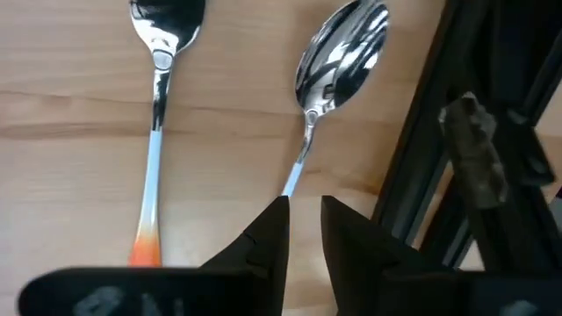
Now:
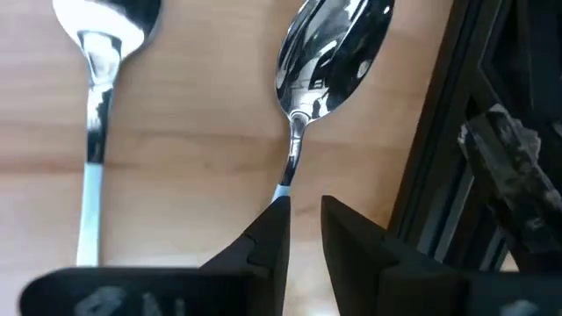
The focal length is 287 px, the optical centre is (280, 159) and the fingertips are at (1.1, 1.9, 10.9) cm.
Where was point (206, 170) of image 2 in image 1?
[237, 138]
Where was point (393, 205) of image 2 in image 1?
[387, 172]
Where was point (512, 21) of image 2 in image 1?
[487, 26]
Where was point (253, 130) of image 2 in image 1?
[275, 107]
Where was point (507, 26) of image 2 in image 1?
[482, 30]
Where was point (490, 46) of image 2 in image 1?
[470, 45]
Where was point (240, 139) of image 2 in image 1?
[264, 114]
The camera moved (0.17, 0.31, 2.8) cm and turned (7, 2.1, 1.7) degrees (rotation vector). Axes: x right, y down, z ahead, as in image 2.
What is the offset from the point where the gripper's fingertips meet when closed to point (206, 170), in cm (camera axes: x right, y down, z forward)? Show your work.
Same point in image 1: (237, 138)
Lens distortion: small
With the camera's turn undone = (237, 138) rotated by (-7, -2.1, -1.7) degrees = (226, 175)
Shift in x = 226 - 206 = 20 px
Pixels from centre = 226 - 280 = -54 px
Depth = (focal length * move right - pixels from centre * move ahead) / shift = (287 * 0.17 - (-54) * 2.8) / 20 = (48.79 - (-151.2)) / 20 = 199.99 / 20 = 10.0 cm
Right of the camera = (x - centre x) * depth / focal length = (206 - 280) * 10.0 / 287 = -2.6 cm
Down from the camera = (y - centre y) * depth / focal length = (170 - 159) * 10.0 / 287 = 0.4 cm
Offset = (right, down, depth) - fingertips = (-2.6, 0.4, 10.0) - (1.1, 1.9, 10.9) = (-3.7, -1.5, -0.9) cm
Between the fingers? maybe
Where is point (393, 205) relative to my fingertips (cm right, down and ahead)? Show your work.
Same point in image 1: (387, 172)
Lens distortion: small
With the camera's turn undone = (387, 172) rotated by (-7, -2.1, -1.7) degrees = (377, 204)
Shift in x = 377 - 393 = -16 px
Pixels from centre = 377 - 280 = 97 px
Depth = (focal length * move right - pixels from centre * move ahead) / shift = (287 * 0.17 - 97 * 2.8) / (-16) = (48.79 - 271.6) / (-16) = -222.81 / (-16) = 13.9 cm
Right of the camera = (x - centre x) * depth / focal length = (393 - 280) * 13.9 / 287 = 5.5 cm
Down from the camera = (y - centre y) * depth / focal length = (205 - 159) * 13.9 / 287 = 2.2 cm
Offset = (right, down, depth) - fingertips = (5.5, 2.2, 13.9) - (1.1, 1.9, 10.9) = (4.4, 0.3, 3.0) cm
Between the fingers? no
